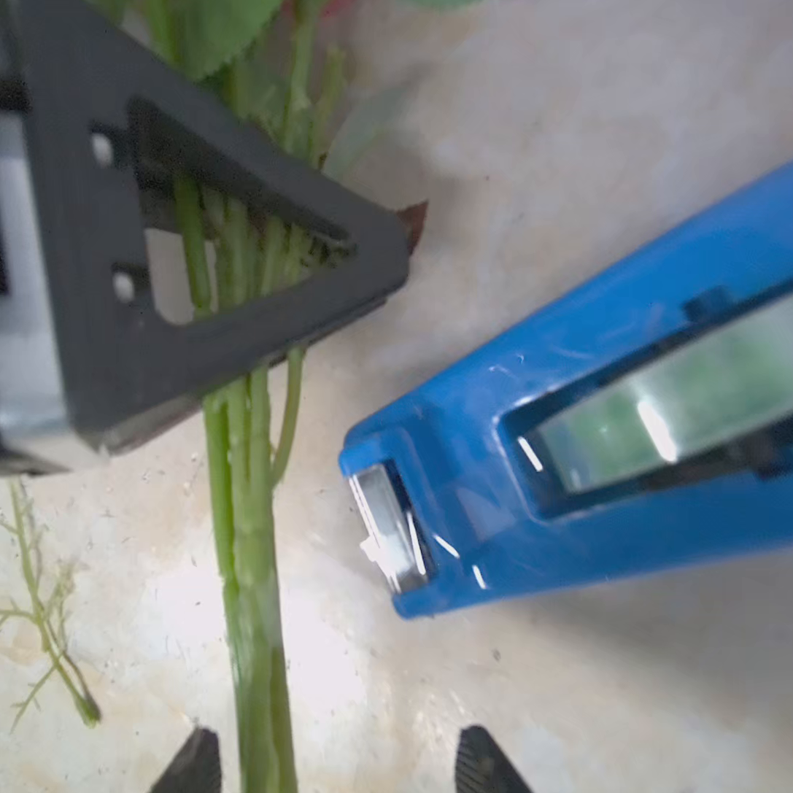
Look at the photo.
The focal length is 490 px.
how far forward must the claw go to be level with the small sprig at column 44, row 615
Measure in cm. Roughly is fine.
8 cm.

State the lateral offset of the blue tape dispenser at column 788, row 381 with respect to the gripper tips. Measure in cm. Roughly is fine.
Right: 6 cm.

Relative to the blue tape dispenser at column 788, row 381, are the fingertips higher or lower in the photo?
Lower.

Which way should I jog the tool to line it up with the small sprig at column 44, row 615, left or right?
Left.

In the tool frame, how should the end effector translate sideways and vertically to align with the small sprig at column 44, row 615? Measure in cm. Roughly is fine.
Left: 12 cm, then down: 6 cm.

